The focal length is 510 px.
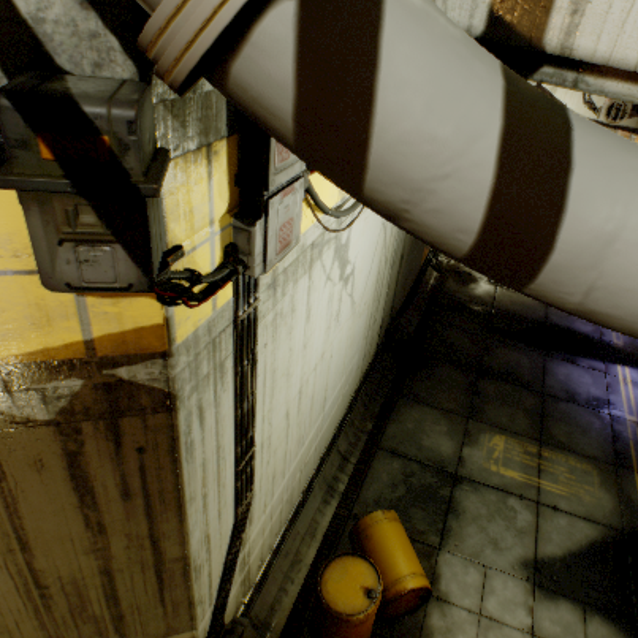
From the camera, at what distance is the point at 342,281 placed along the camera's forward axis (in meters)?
6.15

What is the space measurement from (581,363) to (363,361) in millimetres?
6332

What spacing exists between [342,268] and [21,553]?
12.5 ft

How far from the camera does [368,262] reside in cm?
713

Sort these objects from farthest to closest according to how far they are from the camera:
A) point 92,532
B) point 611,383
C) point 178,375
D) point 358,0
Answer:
point 611,383 → point 92,532 → point 178,375 → point 358,0

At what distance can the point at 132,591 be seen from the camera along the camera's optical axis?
174 inches

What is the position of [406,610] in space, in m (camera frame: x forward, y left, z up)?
(7.01, -1.24, -3.96)

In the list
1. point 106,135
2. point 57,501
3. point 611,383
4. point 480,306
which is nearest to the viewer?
point 106,135

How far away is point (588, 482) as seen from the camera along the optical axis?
9.01m

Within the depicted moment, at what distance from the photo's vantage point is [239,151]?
303cm

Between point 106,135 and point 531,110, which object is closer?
point 531,110

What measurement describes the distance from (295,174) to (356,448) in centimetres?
689

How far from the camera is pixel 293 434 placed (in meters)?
6.16

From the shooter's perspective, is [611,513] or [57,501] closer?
[57,501]

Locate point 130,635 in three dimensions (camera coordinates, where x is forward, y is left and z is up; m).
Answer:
(4.80, 1.57, -2.71)

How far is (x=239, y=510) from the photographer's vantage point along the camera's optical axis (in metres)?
5.01

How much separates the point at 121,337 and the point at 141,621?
305cm

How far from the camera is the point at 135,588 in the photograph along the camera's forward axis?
14.4 feet

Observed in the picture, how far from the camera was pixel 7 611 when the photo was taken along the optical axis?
4.19 meters

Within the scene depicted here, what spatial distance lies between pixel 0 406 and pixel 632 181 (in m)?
3.23

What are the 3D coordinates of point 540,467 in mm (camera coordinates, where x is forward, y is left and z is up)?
(9231, -4232, -2812)

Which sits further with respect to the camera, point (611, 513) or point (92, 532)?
point (611, 513)

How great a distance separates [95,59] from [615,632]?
8.96 metres
